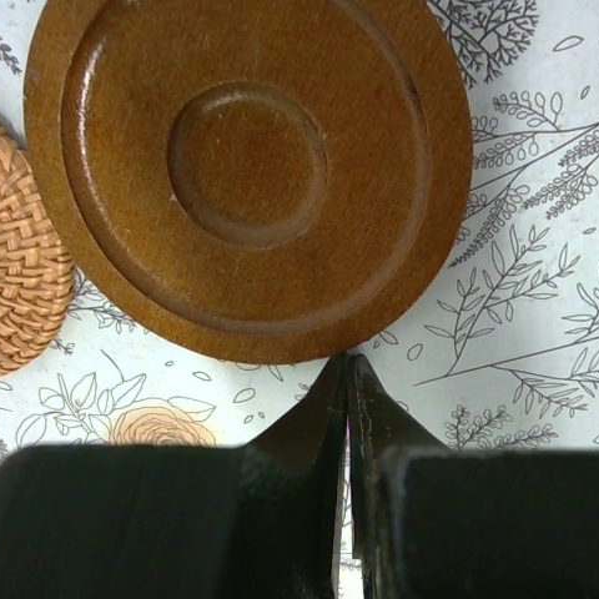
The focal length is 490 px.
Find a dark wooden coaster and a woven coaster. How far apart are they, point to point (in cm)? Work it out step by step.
Dark wooden coaster: pixel (251, 162), depth ≈ 12.2 cm
Woven coaster: pixel (10, 265), depth ≈ 13.9 cm
Offset across the image ≈ 7.7 cm
Depth offset = 13.9 - 12.2 = 1.7 cm
Straight-line distance = √(offset across the image² + depth offset²) = √(7.7² + 1.7²) = 7.9 cm
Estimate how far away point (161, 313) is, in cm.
13.6
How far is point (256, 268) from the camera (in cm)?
13.2
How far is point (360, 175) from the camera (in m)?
0.119
